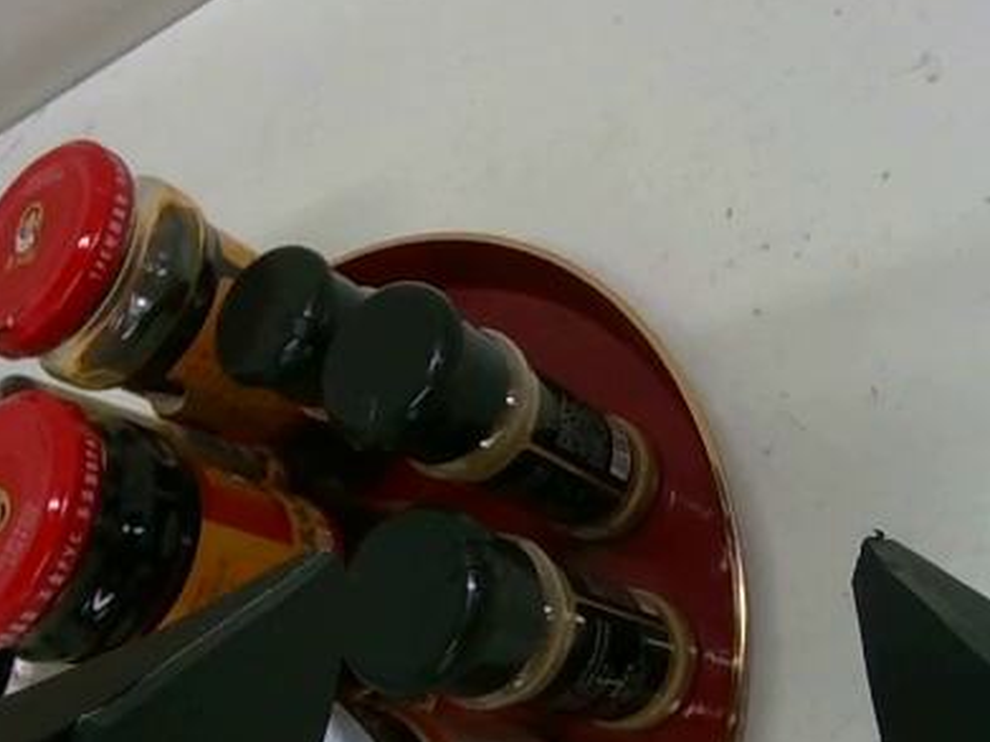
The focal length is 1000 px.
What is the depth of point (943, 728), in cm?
10.9
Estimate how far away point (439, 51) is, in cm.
44.0
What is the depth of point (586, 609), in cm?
23.7
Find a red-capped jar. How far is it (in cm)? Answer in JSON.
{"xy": [97, 272], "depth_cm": 26.1}
